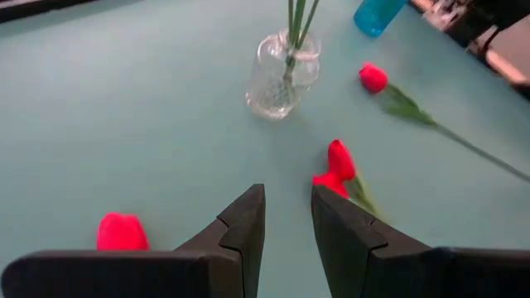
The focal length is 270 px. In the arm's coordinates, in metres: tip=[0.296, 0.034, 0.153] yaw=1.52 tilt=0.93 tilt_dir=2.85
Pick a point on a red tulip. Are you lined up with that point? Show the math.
Red tulip: pixel (373, 75)
Going straight down, the gripper lands at: (223, 259)
Offset right in the image ≈ 0.194 m
Offset up in the image ≈ 0.259 m
Image right, in the arm's axes = (cos(yaw), sin(yaw)) = (cos(1.52), sin(1.52)) = (0.051, 0.999)
Image up, in the arm's axes = (-sin(yaw), cos(yaw)) = (-0.999, 0.051)
Move = offset right * image right + offset up * image up = 0.194 * (0.051, 0.999) + 0.259 * (-0.999, 0.051) = (-0.249, 0.207) m
New position = tip + move = (0.296, 0.034) + (-0.249, 0.207) = (0.047, 0.241) m
Distance to move = sqrt((-0.249)^2 + 0.207^2) = 0.324 m
Lined up (within 0.02 m)? 0.324 >= 0.02, so no
